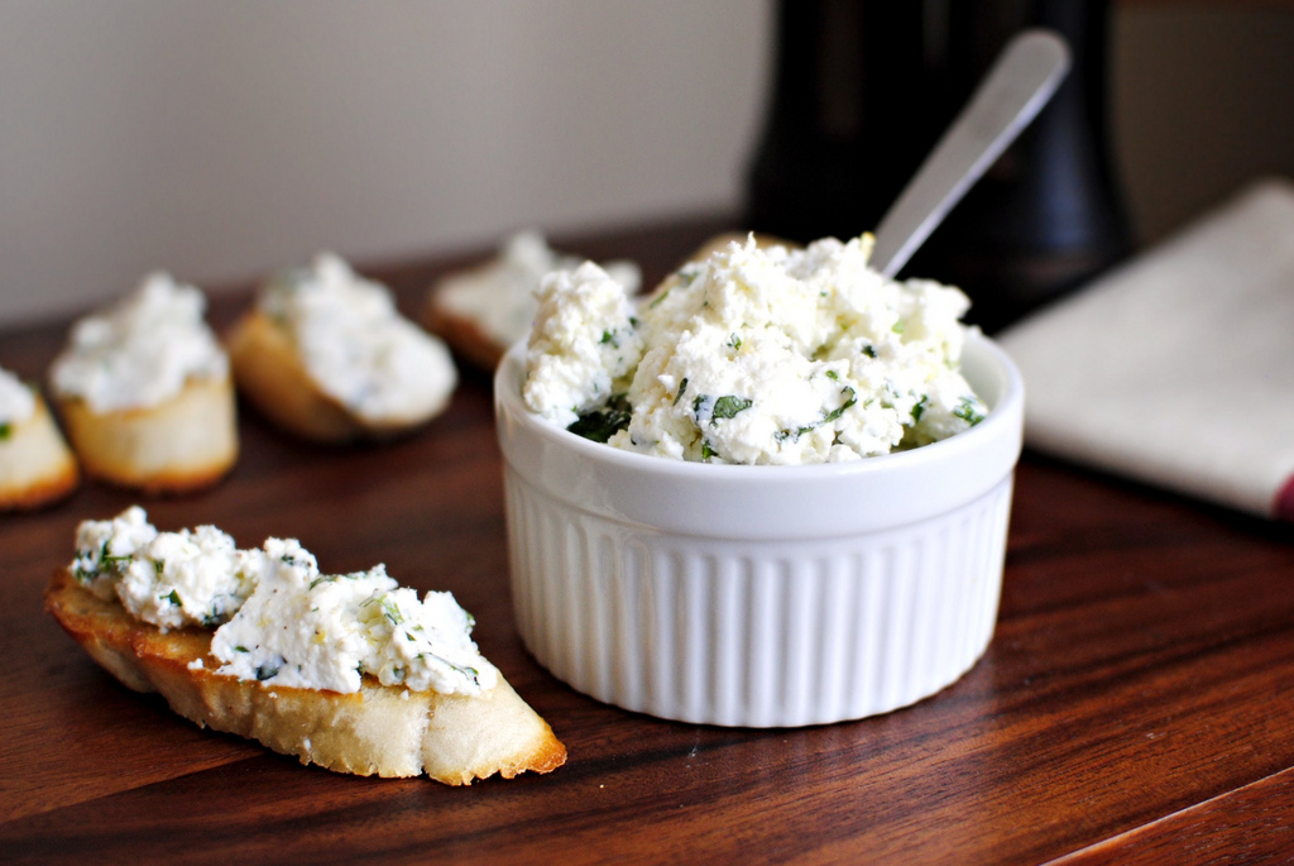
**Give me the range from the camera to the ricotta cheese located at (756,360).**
30.4cm

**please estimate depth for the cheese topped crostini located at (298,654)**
30.4cm

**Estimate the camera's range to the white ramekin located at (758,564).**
30.8cm

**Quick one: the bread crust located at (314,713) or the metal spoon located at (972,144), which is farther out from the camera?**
the metal spoon

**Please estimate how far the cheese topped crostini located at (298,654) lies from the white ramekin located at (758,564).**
7.7cm

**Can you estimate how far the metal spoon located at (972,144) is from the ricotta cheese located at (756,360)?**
10.0cm

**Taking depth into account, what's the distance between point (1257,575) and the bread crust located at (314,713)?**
19.3cm

